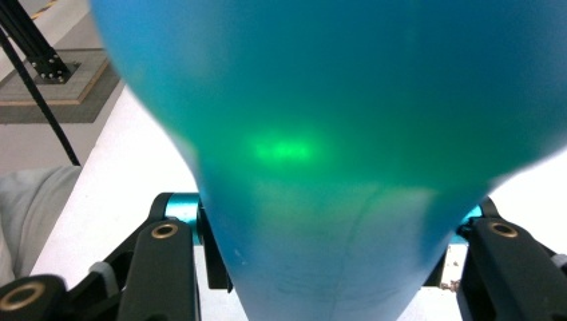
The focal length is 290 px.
How much further away from here is the spot at x=36, y=74 than the spot at x=64, y=183?
(A) 0.4 ft
(B) 0.7 ft
(C) 1.5 ft
(D) 3.0 ft
D
Which lies at a shorter distance from the camera: the spot at x=34, y=102 or the spot at x=87, y=31?
(A) the spot at x=87, y=31
(B) the spot at x=34, y=102
B
From the camera, how far is the spot at x=54, y=20?
(A) 2.4 ft
(B) 4.9 ft
B
What distance separates the spot at x=119, y=82 from the spot at x=34, y=102?
(A) 2.4 ft
(B) 0.5 ft
(C) 0.2 ft
(D) 1.1 ft
D
distance from camera to the spot at x=91, y=96?
(A) 0.5 ft
(B) 4.1 ft
(C) 1.1 ft
(D) 2.1 ft
B
Depth to the spot at x=119, y=82, please.
(A) 7.9 ft
(B) 2.3 ft
(C) 4.3 ft
C
